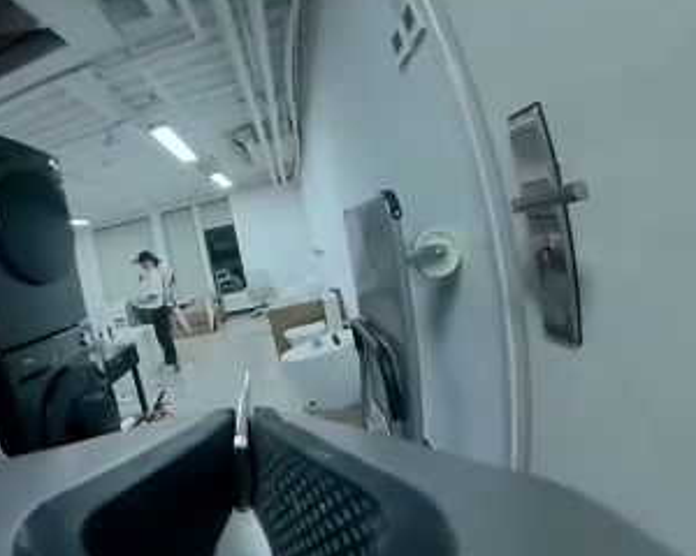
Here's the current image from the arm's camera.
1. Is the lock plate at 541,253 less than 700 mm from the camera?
Yes.
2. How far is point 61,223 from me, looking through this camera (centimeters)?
Roughly 118.2 cm.
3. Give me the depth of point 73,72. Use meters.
Roughly 1.426 m.
